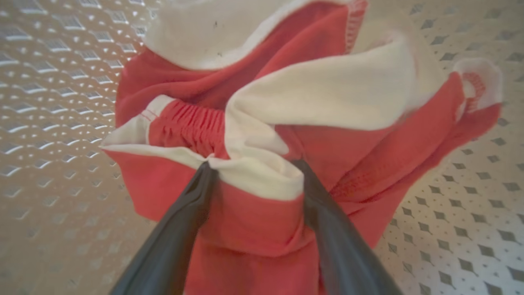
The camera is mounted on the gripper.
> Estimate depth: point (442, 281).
17.3 cm.
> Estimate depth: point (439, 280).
17.6 cm.
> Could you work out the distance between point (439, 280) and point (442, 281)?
0.4 cm.
